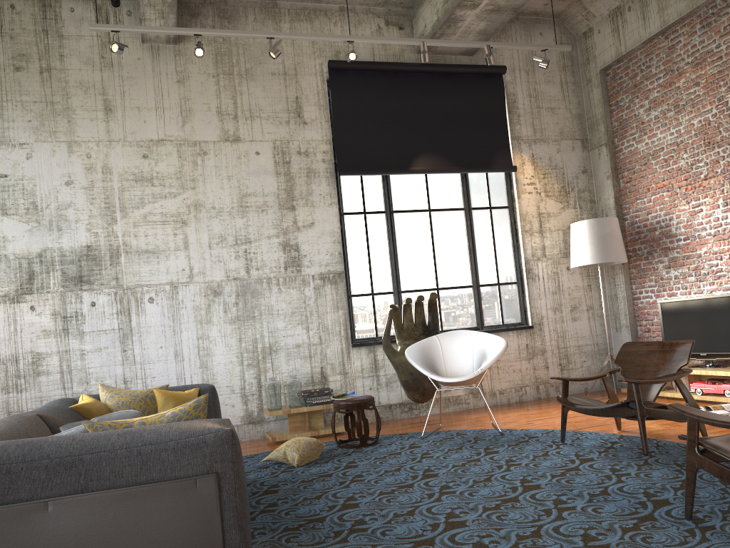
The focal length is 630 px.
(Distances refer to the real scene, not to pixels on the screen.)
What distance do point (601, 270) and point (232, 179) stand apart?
5167 millimetres

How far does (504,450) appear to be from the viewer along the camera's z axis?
535 cm

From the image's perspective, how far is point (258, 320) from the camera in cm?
742

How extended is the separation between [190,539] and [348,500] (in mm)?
2123

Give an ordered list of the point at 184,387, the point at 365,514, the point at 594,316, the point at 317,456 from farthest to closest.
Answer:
the point at 594,316
the point at 317,456
the point at 184,387
the point at 365,514

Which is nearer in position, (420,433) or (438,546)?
(438,546)

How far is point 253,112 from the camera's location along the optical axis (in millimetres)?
7601

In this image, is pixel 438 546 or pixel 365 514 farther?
pixel 365 514

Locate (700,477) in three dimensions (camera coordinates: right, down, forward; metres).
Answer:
(2.11, 1.15, 3.97)

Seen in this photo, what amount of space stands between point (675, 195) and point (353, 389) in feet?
14.9

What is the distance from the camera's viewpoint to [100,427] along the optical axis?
8.34 feet

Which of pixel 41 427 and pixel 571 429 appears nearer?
pixel 41 427

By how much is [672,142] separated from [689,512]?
225 inches

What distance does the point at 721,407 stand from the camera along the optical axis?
617cm

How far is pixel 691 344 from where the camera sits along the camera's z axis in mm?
5125

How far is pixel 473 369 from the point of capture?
264 inches

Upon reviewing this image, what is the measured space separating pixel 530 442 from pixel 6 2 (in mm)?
7139

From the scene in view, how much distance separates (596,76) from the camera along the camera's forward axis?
28.6 feet

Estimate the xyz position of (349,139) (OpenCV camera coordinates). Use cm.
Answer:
(-19, -194, 792)

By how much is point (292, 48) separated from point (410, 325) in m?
3.70

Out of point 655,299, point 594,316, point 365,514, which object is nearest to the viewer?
point 365,514

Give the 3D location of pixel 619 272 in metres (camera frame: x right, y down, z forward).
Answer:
(3.44, -0.29, 8.56)

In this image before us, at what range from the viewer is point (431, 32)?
25.6 ft
